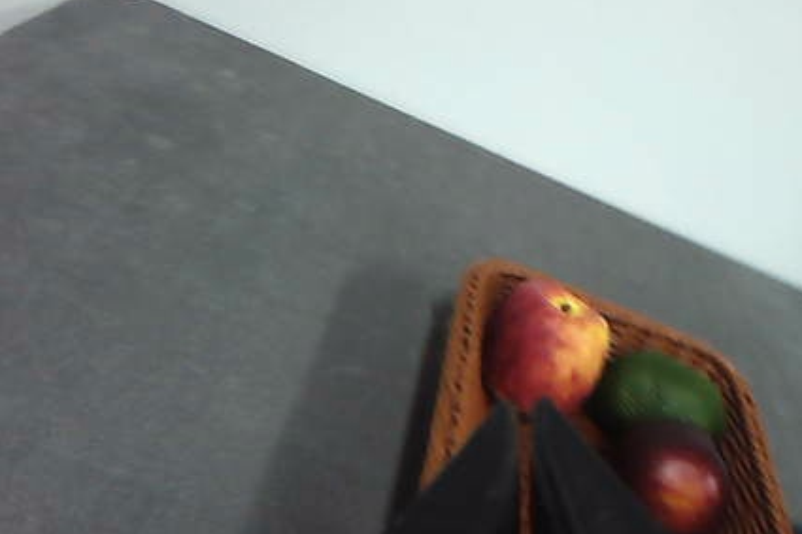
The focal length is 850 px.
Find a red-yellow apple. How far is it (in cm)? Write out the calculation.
Location: (546, 336)
Edges: (495, 316), (595, 383)
Size in pixels = sqrt((595 - 495)^2 + (383 - 316)^2) = 120 px
Physical size ≈ 6.8 cm
Distance = focal length * physical size / size in pixels = 850 * 6.8 / 120 = 48.2 cm
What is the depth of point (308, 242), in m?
0.560
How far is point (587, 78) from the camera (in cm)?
76.4
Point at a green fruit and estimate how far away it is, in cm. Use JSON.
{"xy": [648, 383], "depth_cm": 49.9}
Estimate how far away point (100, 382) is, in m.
0.397
